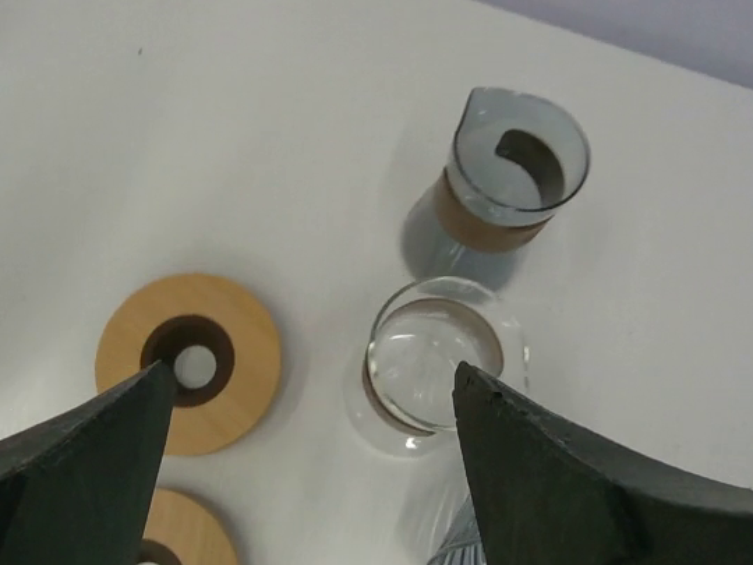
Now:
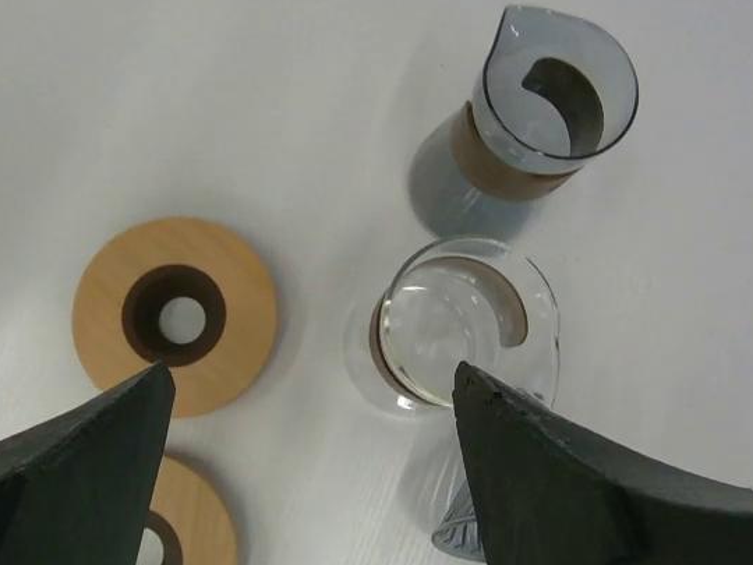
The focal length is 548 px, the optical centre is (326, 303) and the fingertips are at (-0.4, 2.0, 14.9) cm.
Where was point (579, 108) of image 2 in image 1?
[543, 168]
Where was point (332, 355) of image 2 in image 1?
[333, 400]
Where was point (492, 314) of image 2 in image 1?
[476, 358]
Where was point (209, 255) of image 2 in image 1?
[220, 307]
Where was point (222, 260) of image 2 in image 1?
[231, 310]
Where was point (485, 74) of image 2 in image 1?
[456, 145]
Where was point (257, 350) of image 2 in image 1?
[262, 392]
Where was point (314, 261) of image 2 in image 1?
[316, 313]
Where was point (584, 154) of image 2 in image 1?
[551, 205]
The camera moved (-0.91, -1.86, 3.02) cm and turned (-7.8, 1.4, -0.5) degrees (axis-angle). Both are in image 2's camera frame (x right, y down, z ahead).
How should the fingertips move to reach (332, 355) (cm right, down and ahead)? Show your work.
Same point in image 1: (333, 400)
Lens distortion: small
With the camera's turn undone = (333, 400) rotated by (7.8, -1.4, 0.5) degrees = (319, 324)
Parallax in y = 324 - 355 = -31 px
Pixels from centre = 324 - 303 = 21 px
Depth = (focal length * move down - pixels from centre * move ahead) / parallax = (548 * (-1.86) - 21 * 3.02) / (-31) = (-1019.28 - 63.42) / (-31) = -1082.7 / (-31) = 34.9 cm
Right of the camera = (x - centre x) * depth / focal length = (332 - 326) * 34.9 / 548 = 0.4 cm
Down from the camera = (y - centre y) * depth / focal length = (355 - 303) * 34.9 / 548 = 3.3 cm
Offset = (right, down, depth) - fingertips = (0.4, 3.3, 34.9) - (-0.4, 2.0, 14.9) = (0.8, 1.3, 20.0) cm
Would the fingertips close on that exact spot? no
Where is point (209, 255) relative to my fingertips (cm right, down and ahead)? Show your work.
Same point in image 1: (220, 307)
Lens distortion: small
With the camera's turn undone = (220, 307) rotated by (7.8, -1.4, 0.5) degrees = (205, 231)
Parallax in y = 231 - 255 = -24 px
Pixels from centre = 231 - 303 = -72 px
Depth = (focal length * move down - pixels from centre * move ahead) / parallax = (548 * (-1.86) - (-72) * 3.02) / (-24) = (-1019.28 - (-217.44)) / (-24) = -801.84 / (-24) = 33.4 cm
Right of the camera = (x - centre x) * depth / focal length = (209 - 326) * 33.4 / 548 = -7.1 cm
Down from the camera = (y - centre y) * depth / focal length = (255 - 303) * 33.4 / 548 = -2.9 cm
Offset = (right, down, depth) - fingertips = (-7.1, -2.9, 33.4) - (-0.4, 2.0, 14.9) = (-6.7, -4.9, 18.5) cm
Would the fingertips close on that exact spot? no
